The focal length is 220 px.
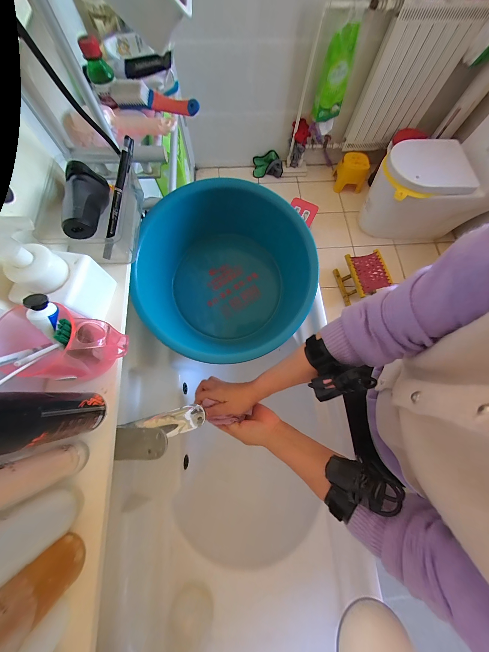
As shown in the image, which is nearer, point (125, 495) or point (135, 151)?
point (135, 151)

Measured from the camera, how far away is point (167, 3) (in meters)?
0.223

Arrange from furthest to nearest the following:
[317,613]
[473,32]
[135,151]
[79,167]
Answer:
[473,32] > [317,613] > [135,151] > [79,167]

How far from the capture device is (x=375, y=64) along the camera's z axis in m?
1.302

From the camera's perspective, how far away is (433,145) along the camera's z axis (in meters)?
1.389

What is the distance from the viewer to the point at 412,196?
53.84 inches

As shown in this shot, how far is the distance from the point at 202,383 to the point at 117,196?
0.365 metres

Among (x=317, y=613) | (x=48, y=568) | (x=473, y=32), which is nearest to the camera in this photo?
(x=48, y=568)

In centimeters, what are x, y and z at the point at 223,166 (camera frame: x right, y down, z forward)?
(-17.4, -134.9, 183.6)

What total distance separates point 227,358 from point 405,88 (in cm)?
242.4

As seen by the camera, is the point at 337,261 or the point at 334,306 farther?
the point at 337,261

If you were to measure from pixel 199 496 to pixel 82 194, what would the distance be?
0.606m

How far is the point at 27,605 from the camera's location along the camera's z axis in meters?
0.166

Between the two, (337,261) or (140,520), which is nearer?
(140,520)

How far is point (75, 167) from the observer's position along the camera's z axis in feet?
0.989

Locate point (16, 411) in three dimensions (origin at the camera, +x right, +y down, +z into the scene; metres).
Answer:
(-0.175, 0.066, 0.167)

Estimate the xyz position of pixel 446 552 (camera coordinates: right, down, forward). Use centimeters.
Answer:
(20.0, 22.4, 21.5)

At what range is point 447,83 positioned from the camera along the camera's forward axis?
1611 mm

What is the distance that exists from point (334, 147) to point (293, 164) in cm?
34.6

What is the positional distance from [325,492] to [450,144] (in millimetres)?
2173

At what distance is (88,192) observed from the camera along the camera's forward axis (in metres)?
0.279

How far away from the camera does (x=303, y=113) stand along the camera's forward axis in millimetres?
1478

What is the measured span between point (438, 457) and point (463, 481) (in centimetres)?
3.1
